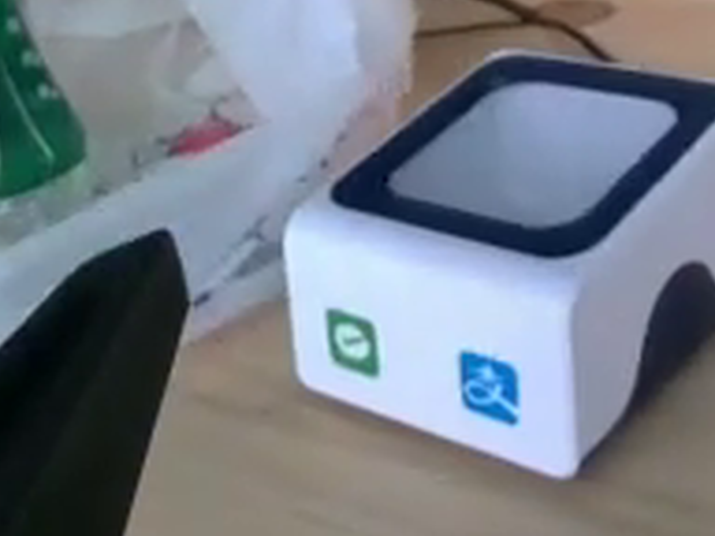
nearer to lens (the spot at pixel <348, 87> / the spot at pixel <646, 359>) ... The spot at pixel <646, 359>.
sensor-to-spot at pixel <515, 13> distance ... 64.5 cm.
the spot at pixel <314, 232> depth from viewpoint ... 33.5 cm.
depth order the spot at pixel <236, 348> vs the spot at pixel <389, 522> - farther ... The spot at pixel <236, 348>.
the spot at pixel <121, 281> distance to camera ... 11.3 cm.
